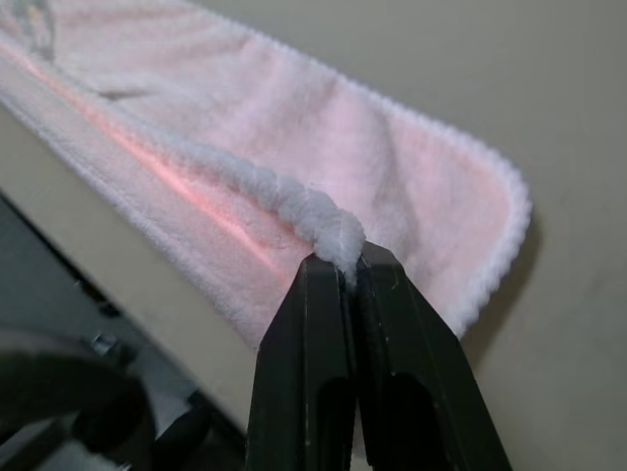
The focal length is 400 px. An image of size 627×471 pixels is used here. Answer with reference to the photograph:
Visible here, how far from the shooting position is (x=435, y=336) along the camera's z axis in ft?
0.213

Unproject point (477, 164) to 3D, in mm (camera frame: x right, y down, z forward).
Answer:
(59, -26, 145)

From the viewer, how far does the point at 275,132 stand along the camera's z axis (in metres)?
0.152

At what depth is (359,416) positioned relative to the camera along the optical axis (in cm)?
6.7

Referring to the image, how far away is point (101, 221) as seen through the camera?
7.01 inches

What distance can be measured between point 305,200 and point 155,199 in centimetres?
7.3

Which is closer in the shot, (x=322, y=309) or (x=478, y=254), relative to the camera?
(x=322, y=309)

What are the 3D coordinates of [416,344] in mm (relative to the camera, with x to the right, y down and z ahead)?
(16, 17, 63)

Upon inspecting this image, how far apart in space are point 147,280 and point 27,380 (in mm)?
339

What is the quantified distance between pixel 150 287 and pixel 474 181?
130 mm

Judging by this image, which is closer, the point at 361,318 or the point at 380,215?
the point at 361,318

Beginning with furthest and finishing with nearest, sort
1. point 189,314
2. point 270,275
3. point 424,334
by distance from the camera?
point 189,314 → point 270,275 → point 424,334

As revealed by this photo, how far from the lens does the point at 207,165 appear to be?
0.128m

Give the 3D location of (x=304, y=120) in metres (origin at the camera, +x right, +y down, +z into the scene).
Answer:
(-0.004, -0.046, 0.158)

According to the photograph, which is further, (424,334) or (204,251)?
(204,251)

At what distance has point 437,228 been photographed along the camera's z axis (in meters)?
0.132

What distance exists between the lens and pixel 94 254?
0.171 m

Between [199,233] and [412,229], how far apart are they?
0.068 m

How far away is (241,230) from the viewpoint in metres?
0.112

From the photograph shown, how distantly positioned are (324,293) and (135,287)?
11.7 centimetres

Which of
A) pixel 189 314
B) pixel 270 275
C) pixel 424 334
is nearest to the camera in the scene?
pixel 424 334

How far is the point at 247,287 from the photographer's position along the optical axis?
4.34 inches
